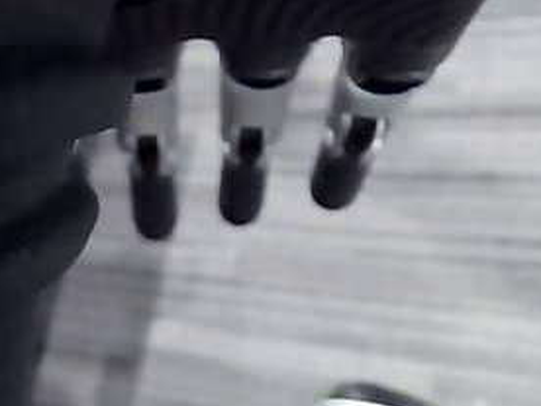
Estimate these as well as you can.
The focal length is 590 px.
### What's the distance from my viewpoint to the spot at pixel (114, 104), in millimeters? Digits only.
74

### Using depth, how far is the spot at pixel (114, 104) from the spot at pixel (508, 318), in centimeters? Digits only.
54.0

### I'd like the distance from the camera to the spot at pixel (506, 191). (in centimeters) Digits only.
58.7

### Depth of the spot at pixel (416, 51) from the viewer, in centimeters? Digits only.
12.8

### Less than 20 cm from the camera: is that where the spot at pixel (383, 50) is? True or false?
True.

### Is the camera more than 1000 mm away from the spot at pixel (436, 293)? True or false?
False.

